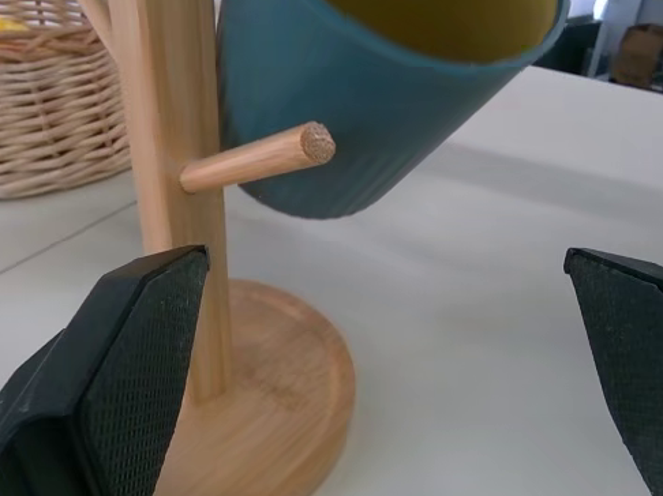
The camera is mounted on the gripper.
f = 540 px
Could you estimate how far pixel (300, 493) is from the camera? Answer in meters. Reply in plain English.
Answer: The camera sees pixel (300, 493) at a depth of 0.199 meters.
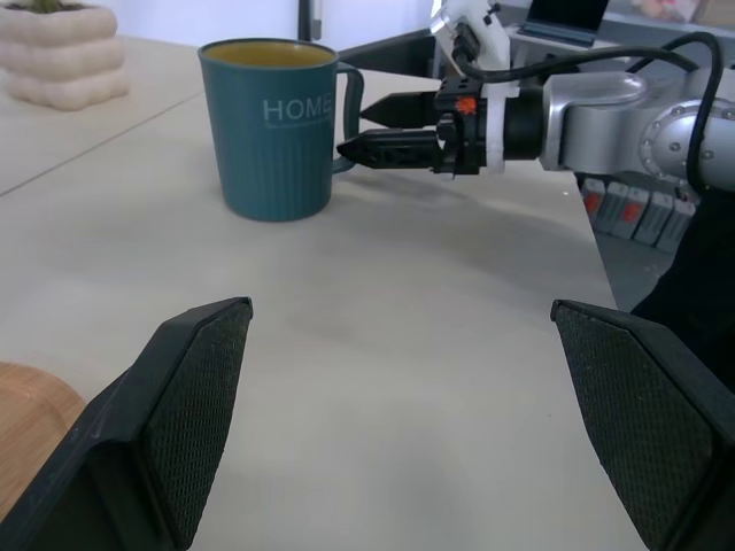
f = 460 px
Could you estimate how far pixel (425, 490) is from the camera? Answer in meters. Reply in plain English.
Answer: The camera sees pixel (425, 490) at a depth of 0.162 meters.
